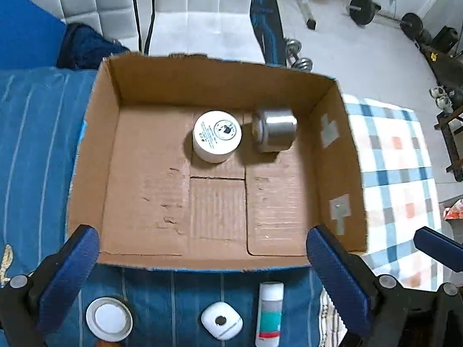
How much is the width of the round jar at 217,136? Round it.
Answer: Close to 3 inches.
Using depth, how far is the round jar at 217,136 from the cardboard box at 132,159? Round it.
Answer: It comes to 5 inches.
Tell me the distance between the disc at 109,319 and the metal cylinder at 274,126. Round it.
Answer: My estimate is 13 inches.
